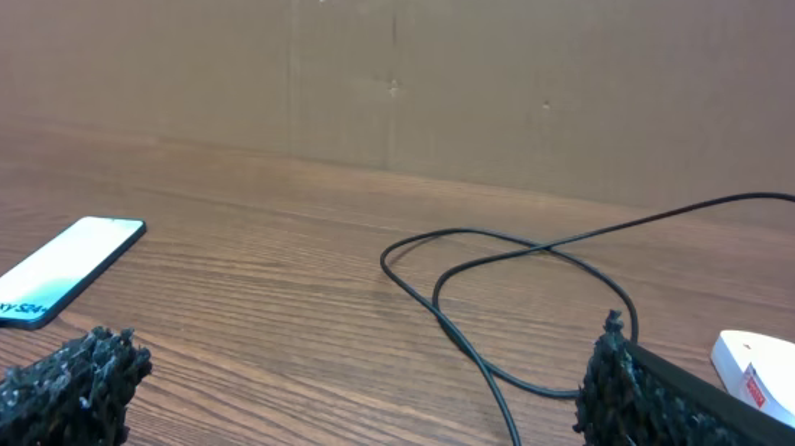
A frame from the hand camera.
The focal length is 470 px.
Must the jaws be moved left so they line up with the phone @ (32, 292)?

Yes

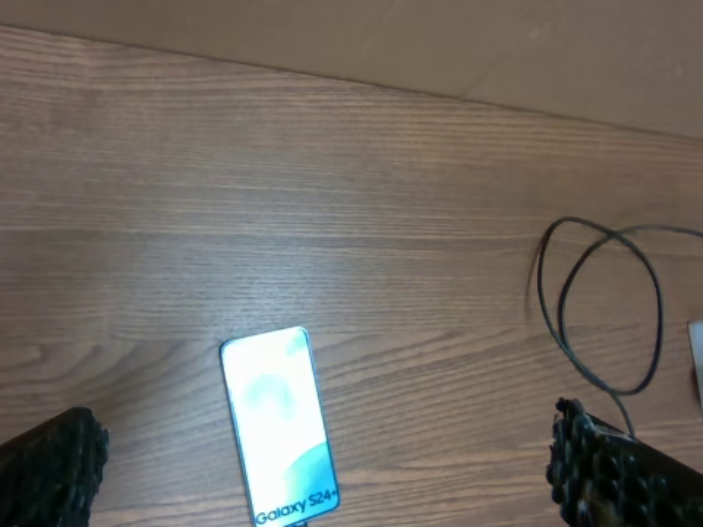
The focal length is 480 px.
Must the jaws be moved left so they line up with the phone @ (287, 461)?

Yes

